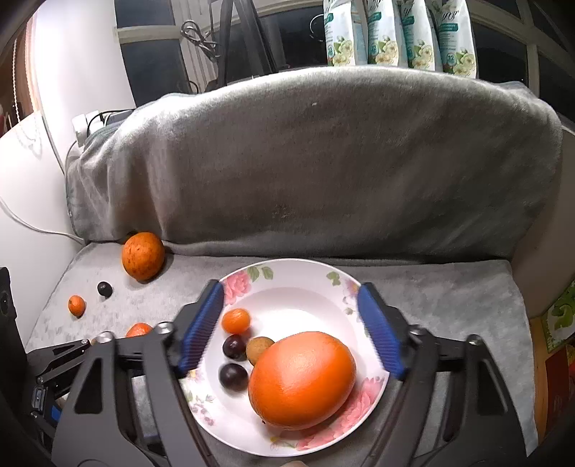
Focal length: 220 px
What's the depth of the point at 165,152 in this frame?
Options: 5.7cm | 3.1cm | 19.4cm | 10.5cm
19.4cm
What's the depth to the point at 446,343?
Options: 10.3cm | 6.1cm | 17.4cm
6.1cm
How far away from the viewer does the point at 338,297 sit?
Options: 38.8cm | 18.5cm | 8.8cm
18.5cm
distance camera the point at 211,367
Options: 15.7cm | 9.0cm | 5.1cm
15.7cm
